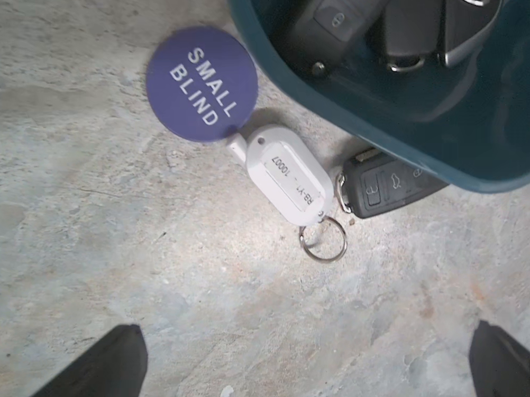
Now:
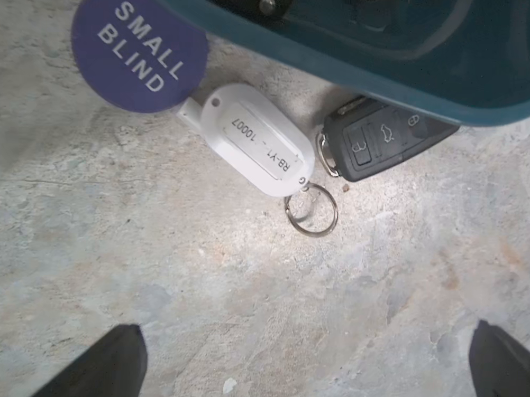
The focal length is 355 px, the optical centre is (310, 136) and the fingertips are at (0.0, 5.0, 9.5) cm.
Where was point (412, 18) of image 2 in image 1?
[424, 89]
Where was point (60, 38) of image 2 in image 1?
[135, 70]
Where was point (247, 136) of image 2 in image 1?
[283, 172]
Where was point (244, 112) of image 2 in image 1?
[282, 151]
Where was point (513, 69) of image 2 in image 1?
[496, 145]
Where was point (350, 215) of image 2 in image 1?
[352, 245]
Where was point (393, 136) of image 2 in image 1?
[400, 184]
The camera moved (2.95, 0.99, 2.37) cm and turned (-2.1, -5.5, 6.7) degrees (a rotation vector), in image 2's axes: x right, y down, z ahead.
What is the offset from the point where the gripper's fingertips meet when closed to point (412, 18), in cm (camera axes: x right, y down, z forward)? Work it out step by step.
In image 1: (424, 89)
Lens distortion: small
With the camera's turn undone = (424, 89) rotated by (2.1, 5.5, -6.7) degrees = (456, 58)
Shift in x = 456 − 412 = 44 px
Pixels from centre = 456 − 310 = 146 px
Depth = (focal length × move right − pixels from centre × move ahead) / shift = (355 × 2.95 − 146 × 2.37) / 44 = (1047.25 − 346.02) / 44 = 701.23 / 44 = 15.9 cm
Right of the camera ≈ 4.6 cm
Down from the camera ≈ -5.0 cm
Offset = (right, down, depth) − fingertips = (4.6, -5.0, 15.9) − (0.0, 5.0, 9.5) = (4.6, -10.0, 6.4) cm
Between the fingers? no
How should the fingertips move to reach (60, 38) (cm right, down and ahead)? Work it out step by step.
In image 1: (135, 70)
Lens distortion: small
With the camera's turn undone = (135, 70) rotated by (2.1, 5.5, -6.7) degrees = (168, 78)
Shift in x = 168 − 60 = 108 px
Pixels from centre = 168 − 310 = -142 px
Depth = (focal length × move right − pixels from centre × move ahead) / shift = (355 × 2.95 − (-142) × 2.37) / 108 = (1047.25 − (-336.54)) / 108 = 1383.79 / 108 = 12.8 cm
Right of the camera ≈ -9.0 cm
Down from the camera ≈ -3.3 cm
Offset = (right, down, depth) − fingertips = (-9.0, -3.3, 12.8) − (0.0, 5.0, 9.5) = (-9.0, -8.3, 3.3) cm
Between the fingers? no
